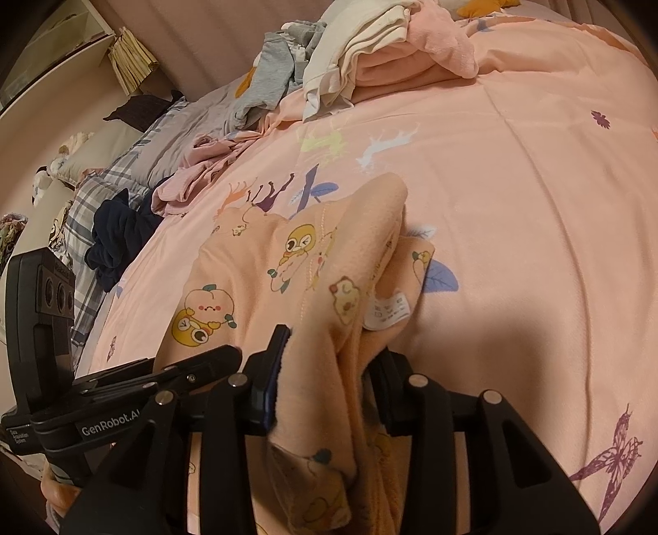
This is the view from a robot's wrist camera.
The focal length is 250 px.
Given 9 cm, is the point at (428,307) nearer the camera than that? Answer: no
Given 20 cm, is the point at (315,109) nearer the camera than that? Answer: no
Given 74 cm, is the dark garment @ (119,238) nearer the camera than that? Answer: yes
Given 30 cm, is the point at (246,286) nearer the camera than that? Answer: yes
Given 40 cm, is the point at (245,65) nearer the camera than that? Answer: no
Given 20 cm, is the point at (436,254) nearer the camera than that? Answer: yes
